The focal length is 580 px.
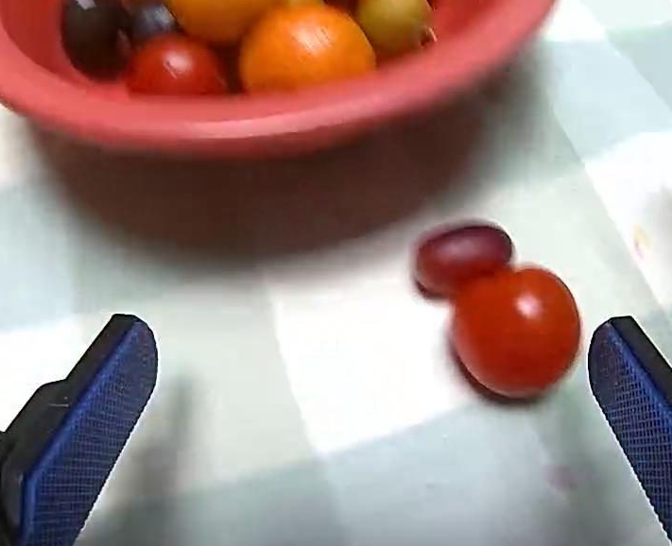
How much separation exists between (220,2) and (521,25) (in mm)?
84

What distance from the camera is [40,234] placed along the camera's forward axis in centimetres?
16.3

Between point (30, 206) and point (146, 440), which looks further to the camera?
point (30, 206)

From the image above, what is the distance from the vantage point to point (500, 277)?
13.2 cm

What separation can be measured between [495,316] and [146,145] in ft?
0.273

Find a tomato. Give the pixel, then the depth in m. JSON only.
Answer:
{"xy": [517, 332], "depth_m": 0.125}

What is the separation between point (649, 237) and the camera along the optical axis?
16.3 cm

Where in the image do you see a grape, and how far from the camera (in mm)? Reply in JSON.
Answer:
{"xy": [464, 253], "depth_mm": 144}

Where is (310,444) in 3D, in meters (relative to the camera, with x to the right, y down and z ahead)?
(-0.007, 0.043, 0.140)

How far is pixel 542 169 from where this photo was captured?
0.571 feet

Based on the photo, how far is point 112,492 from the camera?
0.133 meters

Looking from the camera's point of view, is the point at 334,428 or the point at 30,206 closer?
the point at 334,428

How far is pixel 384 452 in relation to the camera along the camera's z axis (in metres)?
0.139

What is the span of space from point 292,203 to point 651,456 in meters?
0.119

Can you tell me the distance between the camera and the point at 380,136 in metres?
0.179

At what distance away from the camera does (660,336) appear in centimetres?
15.0

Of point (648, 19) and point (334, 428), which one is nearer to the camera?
point (334, 428)

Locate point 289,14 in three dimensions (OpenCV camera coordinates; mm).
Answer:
(-14, -72, 151)
